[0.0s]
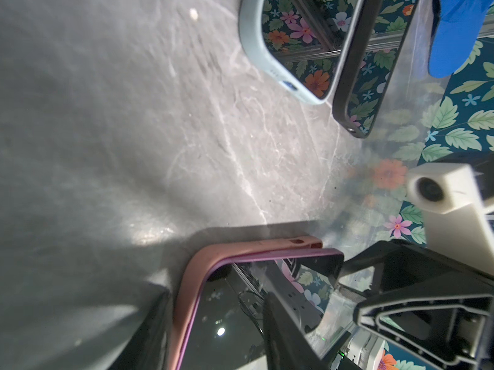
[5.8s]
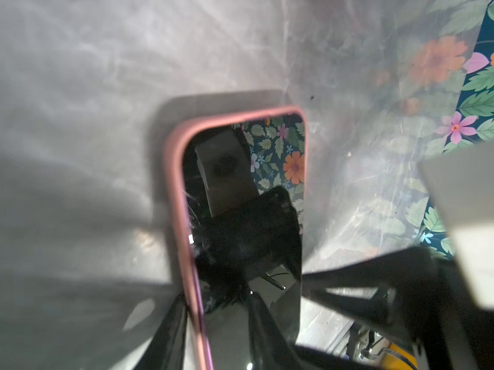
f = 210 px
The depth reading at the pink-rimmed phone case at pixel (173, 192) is 7.2 cm.
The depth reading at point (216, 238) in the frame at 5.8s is 8.4 cm.
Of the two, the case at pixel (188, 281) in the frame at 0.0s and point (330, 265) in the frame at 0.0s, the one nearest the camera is the case at pixel (188, 281) in the frame at 0.0s.
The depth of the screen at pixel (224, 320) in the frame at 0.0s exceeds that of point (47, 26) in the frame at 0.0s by 5.7 cm.
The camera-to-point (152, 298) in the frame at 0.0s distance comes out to 8.4 cm.
